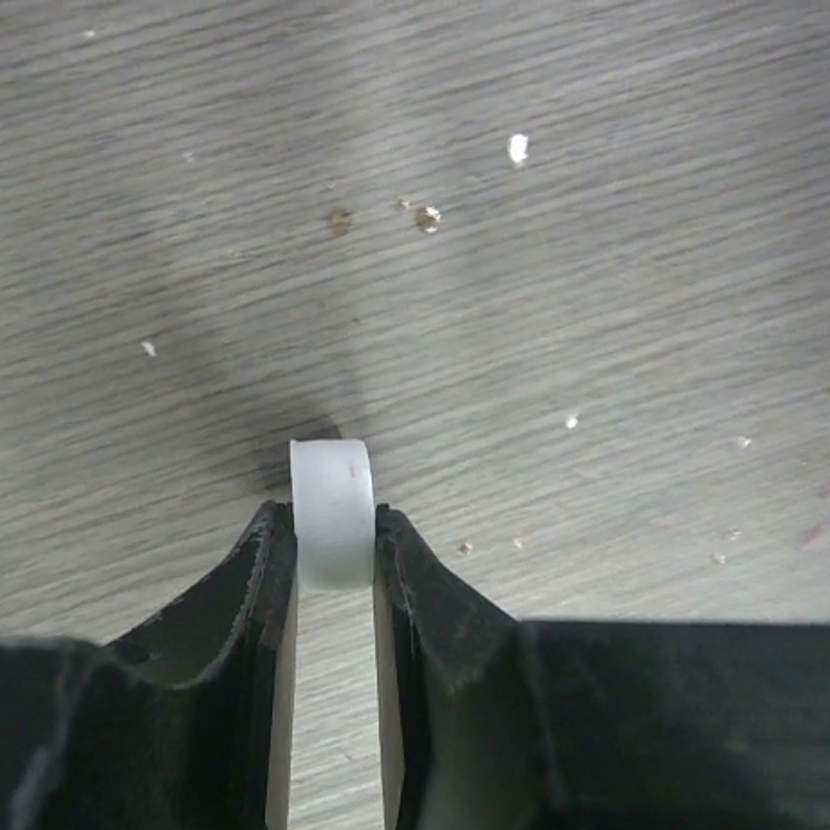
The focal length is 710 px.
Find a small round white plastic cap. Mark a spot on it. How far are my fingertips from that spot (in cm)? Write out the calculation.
Where the fingertips would meet: pixel (334, 523), depth ≈ 14.9 cm
Small round white plastic cap: pixel (334, 509), depth ≈ 13.7 cm
Forward = object depth − fingertip depth = 13.7 − 14.9 = -1.2 cm
Right of the fingertips ≈ 0.0 cm
Down from the fingertips ≈ -0.4 cm
Total distance = √(forward² + right² + down²) = √((-1.2)² + 0.0² + (-0.4)²) = 1.3 cm
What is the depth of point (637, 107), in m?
0.135
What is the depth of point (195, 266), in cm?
13.2
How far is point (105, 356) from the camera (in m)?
0.136
